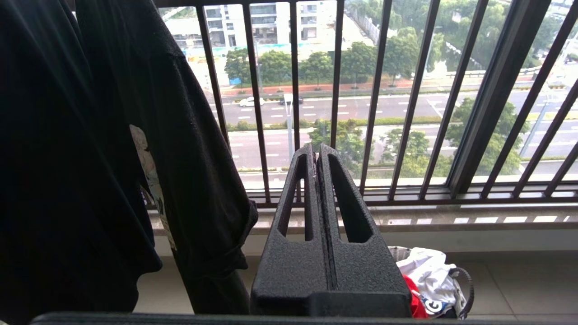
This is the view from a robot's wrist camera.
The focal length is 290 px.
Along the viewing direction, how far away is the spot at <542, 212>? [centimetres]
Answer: around 115.5 centimetres
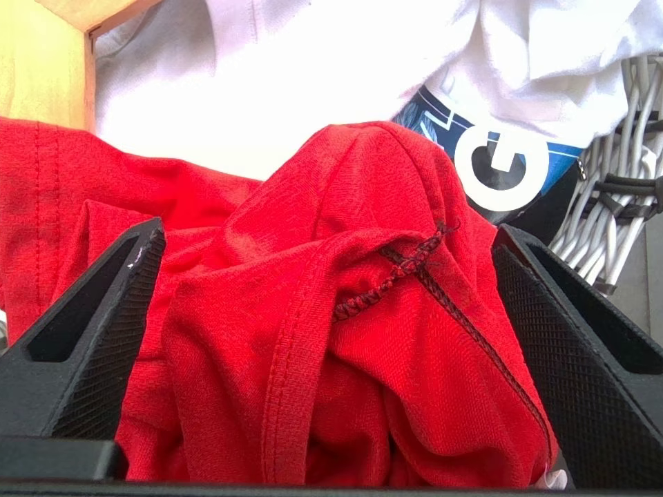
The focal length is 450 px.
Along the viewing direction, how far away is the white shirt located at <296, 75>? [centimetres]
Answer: around 20.3 centimetres
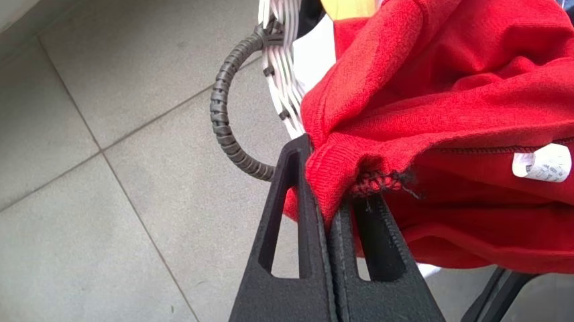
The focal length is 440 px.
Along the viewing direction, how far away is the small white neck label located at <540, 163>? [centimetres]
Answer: around 16.2 centimetres
